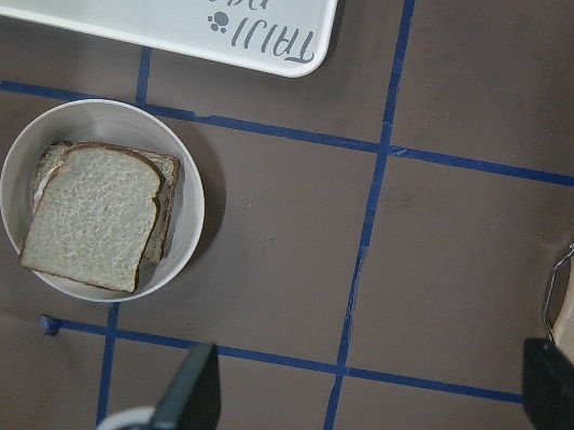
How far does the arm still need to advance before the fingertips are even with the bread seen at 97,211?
31 centimetres.

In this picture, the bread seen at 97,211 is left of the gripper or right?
Left.

